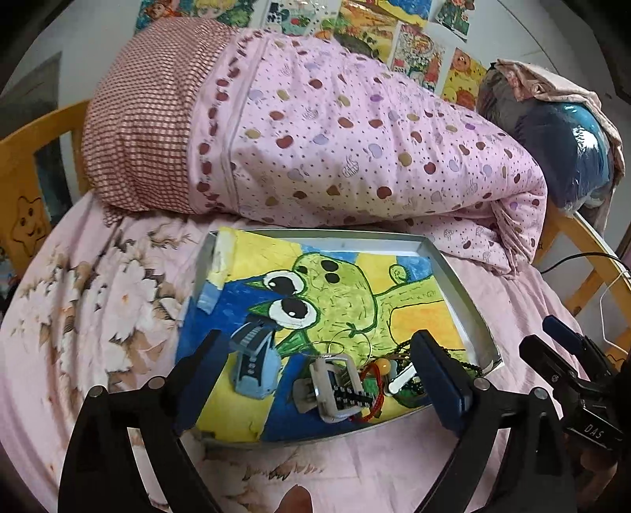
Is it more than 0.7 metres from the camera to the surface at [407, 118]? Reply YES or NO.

NO

